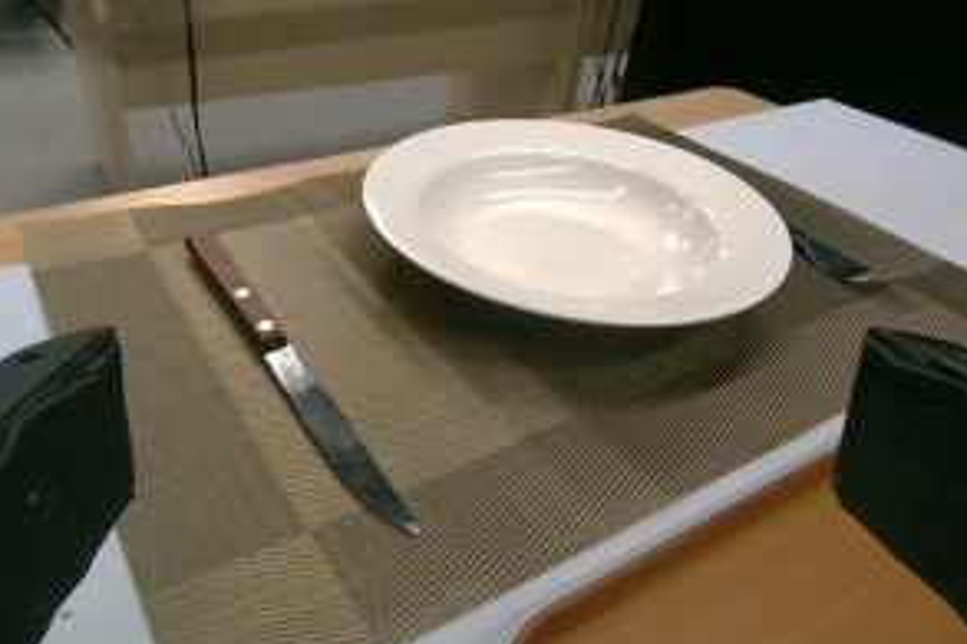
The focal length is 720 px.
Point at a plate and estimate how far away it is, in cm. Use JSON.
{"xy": [589, 226], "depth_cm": 40.6}
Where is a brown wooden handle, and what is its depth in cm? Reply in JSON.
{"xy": [212, 262], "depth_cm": 35.2}
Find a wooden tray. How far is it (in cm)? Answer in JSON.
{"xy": [764, 629], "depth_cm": 21.7}
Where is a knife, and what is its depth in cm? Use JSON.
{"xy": [361, 473], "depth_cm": 26.1}
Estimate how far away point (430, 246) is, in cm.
33.4
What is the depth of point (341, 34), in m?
1.554
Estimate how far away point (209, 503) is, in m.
0.248
